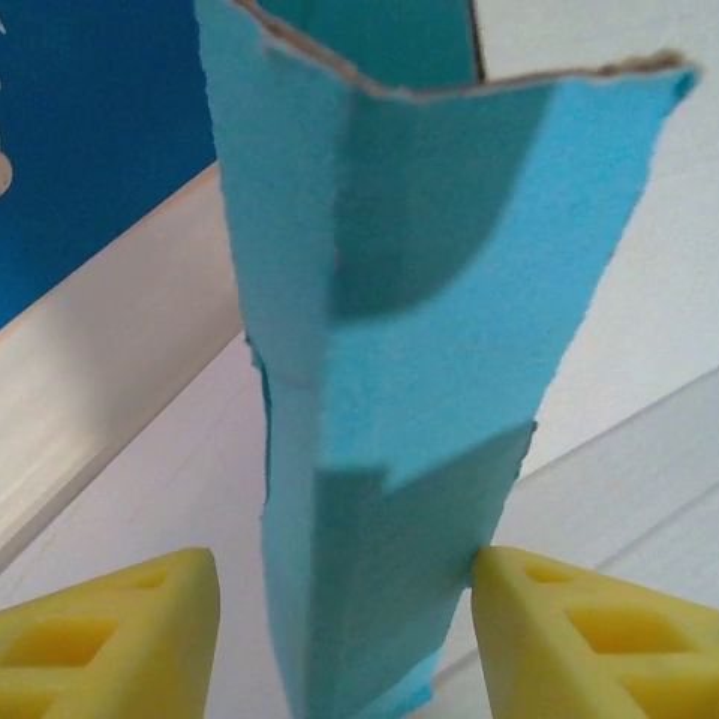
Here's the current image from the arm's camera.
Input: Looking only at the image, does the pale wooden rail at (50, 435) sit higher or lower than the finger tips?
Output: Higher.
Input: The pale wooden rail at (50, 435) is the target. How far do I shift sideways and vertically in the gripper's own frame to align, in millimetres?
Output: Left by 225 mm and down by 178 mm.
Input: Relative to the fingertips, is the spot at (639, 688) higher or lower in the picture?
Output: Lower.
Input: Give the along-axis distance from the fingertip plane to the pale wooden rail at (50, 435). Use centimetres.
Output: ~31.3 cm.
